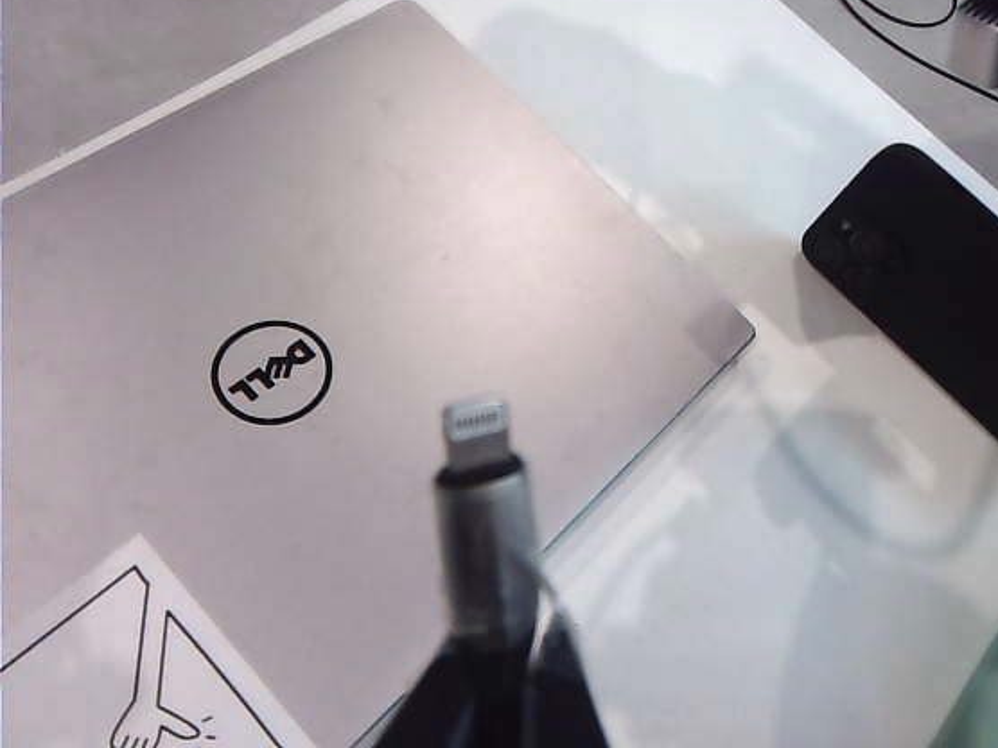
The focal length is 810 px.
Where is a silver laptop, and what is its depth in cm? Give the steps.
Location: (253, 295)
Edge pixels: (70, 582), (532, 116)
Span in pixels = sqrt((532 - 70)^2 + (582 - 116)^2) = 656 px
True span ≈ 24.9 cm
Depth = focal length * true span / span in pixels = 810 * 24.9 / 656 = 30.7 cm
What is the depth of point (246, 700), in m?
0.248
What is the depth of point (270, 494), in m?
0.275
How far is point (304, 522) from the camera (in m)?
0.274
